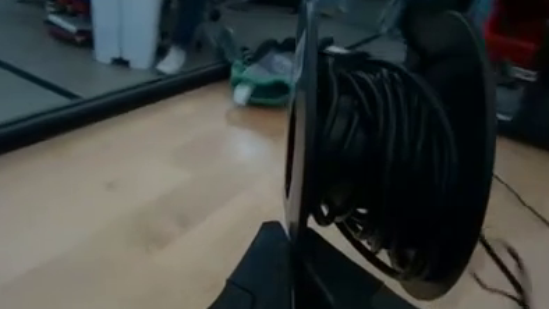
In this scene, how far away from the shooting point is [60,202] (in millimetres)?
311

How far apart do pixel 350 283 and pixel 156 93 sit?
0.45 meters

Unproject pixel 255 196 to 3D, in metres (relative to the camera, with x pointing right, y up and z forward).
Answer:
(-0.015, -0.034, 0.359)

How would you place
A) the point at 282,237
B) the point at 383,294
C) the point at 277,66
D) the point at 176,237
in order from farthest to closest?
the point at 277,66 > the point at 176,237 > the point at 282,237 > the point at 383,294

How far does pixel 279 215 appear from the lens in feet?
1.12

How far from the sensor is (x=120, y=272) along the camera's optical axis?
26.3 centimetres

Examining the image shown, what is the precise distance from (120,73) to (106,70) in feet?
0.29

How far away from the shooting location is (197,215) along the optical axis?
325 mm

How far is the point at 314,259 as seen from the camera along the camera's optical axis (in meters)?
0.09

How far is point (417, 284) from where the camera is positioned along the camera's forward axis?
117mm

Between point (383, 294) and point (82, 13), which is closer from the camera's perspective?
point (383, 294)

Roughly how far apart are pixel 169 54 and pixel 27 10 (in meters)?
1.55

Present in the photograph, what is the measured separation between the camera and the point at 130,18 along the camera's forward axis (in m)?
2.64

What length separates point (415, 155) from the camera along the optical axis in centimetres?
11.1

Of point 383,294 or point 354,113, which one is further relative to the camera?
point 354,113

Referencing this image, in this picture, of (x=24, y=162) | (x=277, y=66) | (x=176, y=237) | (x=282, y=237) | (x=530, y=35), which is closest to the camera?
(x=282, y=237)

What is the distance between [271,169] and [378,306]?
33.6 cm

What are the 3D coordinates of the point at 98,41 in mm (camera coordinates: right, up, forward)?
(-1080, 693, 2729)

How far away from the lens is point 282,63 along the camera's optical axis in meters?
0.59

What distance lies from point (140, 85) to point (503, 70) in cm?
53.8

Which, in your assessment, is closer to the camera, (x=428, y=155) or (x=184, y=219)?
(x=428, y=155)

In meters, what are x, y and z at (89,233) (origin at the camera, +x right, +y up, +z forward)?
(-0.121, -0.052, 0.288)

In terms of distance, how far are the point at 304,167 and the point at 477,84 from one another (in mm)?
48
